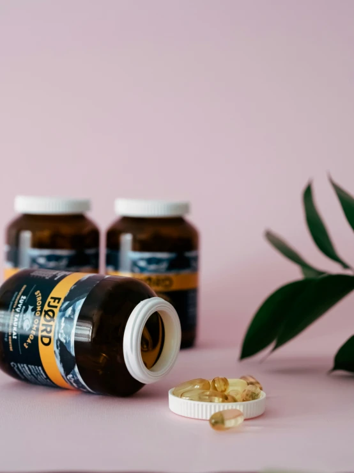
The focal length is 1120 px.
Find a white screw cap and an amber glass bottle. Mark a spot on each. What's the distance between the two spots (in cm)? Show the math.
White screw cap: pixel (50, 205), depth ≈ 75.6 cm
Amber glass bottle: pixel (158, 254), depth ≈ 75.9 cm
Difference in the image plane ≈ 8.0 cm
Depth difference = 75.9 - 75.6 = 0.3 cm
Total distance = sqrt(difference in the image plane^2 + depth difference^2) = sqrt(8.0^2 + 0.3^2) = 8.0 cm
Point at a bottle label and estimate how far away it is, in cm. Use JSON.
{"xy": [50, 260], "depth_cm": 75.3}
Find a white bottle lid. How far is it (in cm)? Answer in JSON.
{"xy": [215, 407], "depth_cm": 59.3}
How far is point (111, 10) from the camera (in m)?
0.909
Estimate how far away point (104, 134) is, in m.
0.915
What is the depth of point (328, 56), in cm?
91.6
